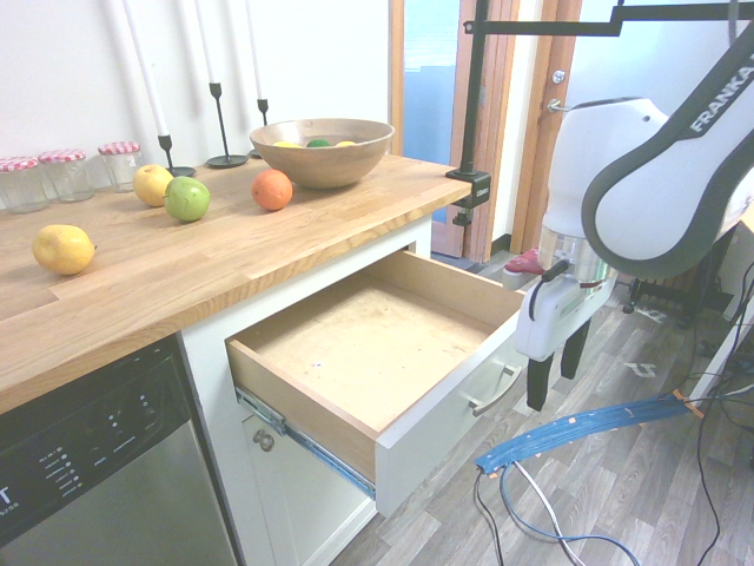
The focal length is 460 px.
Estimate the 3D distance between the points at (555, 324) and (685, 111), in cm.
22.8
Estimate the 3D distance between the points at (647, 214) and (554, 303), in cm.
14.3
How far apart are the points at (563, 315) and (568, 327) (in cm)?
2.6
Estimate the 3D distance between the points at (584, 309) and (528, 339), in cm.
10.8
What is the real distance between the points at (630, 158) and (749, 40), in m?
0.093
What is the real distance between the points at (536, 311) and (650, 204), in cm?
16.1
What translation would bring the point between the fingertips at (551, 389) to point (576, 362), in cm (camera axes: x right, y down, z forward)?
3.7, -3.3, 1.1
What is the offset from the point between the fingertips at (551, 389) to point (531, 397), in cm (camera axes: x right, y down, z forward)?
-3.8, 0.2, -3.5
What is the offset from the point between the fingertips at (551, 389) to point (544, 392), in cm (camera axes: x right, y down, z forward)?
-2.9, -1.0, -5.5
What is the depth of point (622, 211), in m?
0.350
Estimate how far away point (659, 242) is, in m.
0.339
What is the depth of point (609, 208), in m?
0.358
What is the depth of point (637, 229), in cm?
34.4
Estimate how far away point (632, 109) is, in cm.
42.1
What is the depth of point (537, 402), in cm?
55.8
